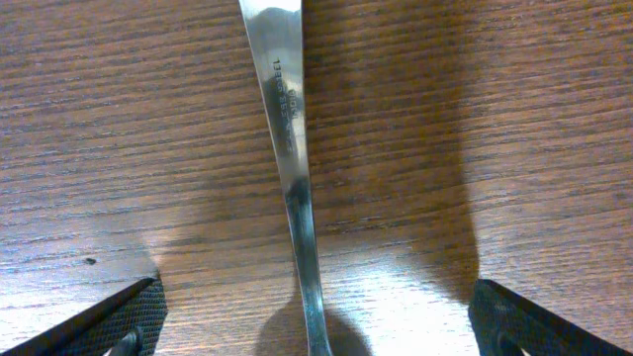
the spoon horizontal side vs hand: Left
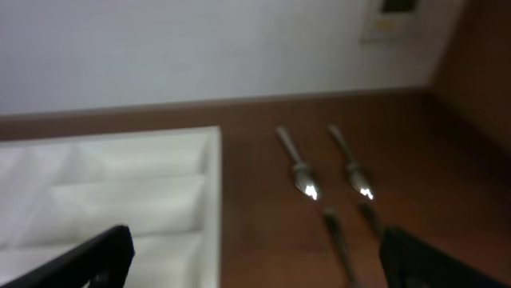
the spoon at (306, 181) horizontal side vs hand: Right
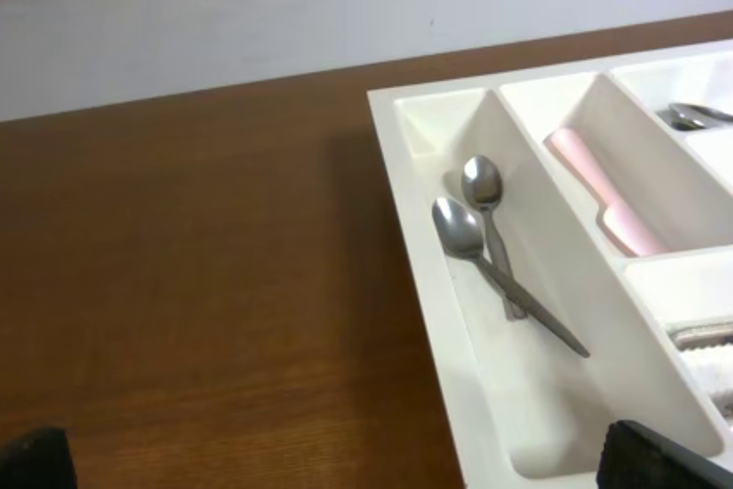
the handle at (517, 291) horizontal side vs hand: Right
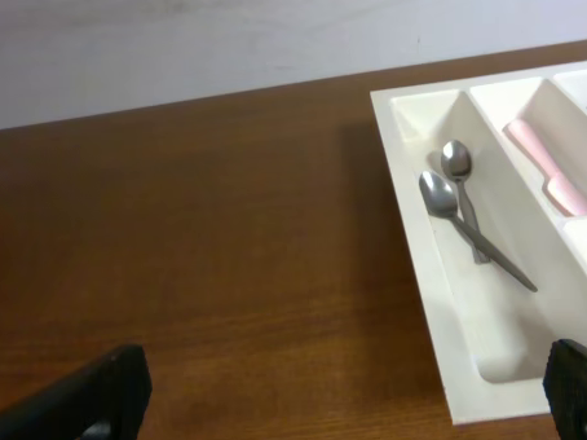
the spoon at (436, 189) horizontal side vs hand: Right
